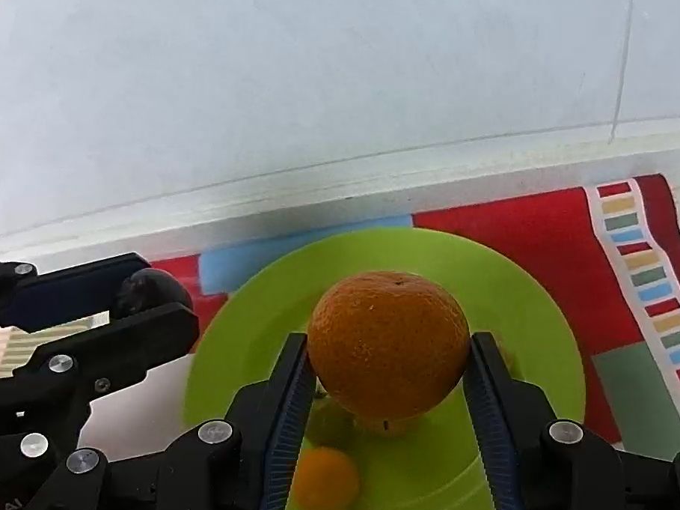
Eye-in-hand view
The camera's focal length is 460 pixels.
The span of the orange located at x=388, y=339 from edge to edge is 37 mm.
